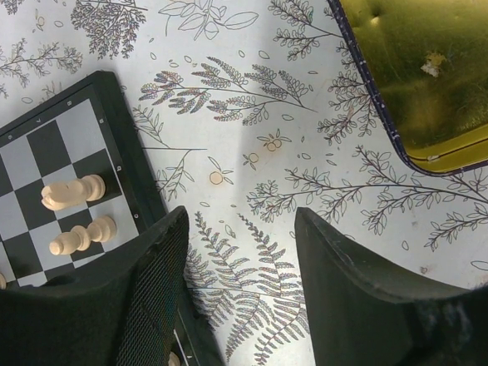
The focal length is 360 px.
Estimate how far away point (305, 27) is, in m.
0.189
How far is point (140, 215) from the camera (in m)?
0.225
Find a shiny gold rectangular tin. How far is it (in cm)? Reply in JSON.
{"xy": [475, 33], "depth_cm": 15.9}
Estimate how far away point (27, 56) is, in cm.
26.2
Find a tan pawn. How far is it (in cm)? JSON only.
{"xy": [71, 241], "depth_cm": 20.4}
